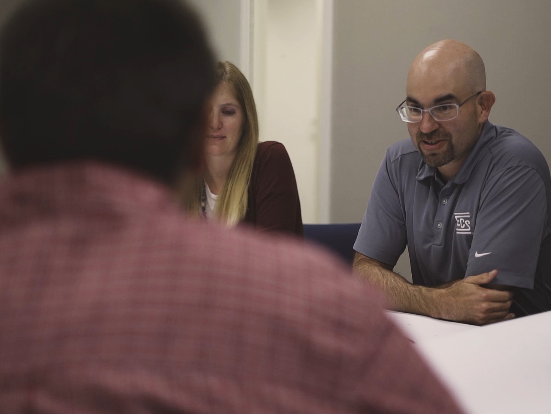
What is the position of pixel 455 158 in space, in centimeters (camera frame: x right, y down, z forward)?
(53, -14, 187)

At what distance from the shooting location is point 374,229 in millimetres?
2034

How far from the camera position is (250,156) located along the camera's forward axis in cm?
218

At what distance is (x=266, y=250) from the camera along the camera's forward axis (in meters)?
0.46

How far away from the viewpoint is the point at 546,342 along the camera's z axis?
112 centimetres

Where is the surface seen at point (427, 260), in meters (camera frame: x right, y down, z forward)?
(0.46, 0.16, 1.91)

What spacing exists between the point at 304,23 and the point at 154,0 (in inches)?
124

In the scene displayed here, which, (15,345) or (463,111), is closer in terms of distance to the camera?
(15,345)

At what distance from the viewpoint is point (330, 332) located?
0.43 m

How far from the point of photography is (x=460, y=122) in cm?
185

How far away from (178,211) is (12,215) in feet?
0.38

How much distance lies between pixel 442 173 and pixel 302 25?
1854 millimetres

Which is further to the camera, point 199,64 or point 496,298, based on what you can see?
point 496,298

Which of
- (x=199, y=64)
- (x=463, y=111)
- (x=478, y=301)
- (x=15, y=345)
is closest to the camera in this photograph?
(x=15, y=345)

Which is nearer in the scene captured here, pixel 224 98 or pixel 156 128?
pixel 156 128

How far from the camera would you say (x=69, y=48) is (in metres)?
0.45

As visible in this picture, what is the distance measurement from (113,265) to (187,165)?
108 mm

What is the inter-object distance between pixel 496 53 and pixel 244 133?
1.38 metres

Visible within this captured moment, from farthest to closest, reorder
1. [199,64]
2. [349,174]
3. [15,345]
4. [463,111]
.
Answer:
1. [349,174]
2. [463,111]
3. [199,64]
4. [15,345]

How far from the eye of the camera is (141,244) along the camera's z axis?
1.44ft

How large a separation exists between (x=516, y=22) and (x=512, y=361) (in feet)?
7.35

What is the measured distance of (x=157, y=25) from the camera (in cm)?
47

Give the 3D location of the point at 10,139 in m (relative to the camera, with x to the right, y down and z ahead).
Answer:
(-0.19, -0.05, 0.47)
